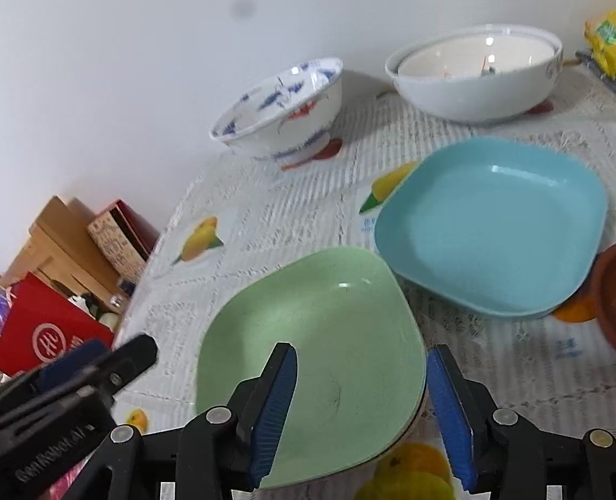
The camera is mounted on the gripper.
In this picture, how far from the camera is the spot at (310, 144)? Measure in centimetres.

about 36.6 centimetres

Estimate the distance between the camera and the spot at (233, 349). Measure in centimetres.

about 22.3 centimetres

Next: depth of the spot at (443, 23) minus depth of the spot at (593, 285). Measure in centimetres.

about 22.0 centimetres

Which is the closer of the two, the spot at (493, 267) or the spot at (248, 262)?

the spot at (493, 267)

How far away does the spot at (181, 276) sit from the point where this was shot? Measure in centimetres.

about 35.4 centimetres

Based on this photo, what's the distance between the spot at (493, 267) and the spot at (181, 276)? Measure in centimetres.

about 30.6 centimetres

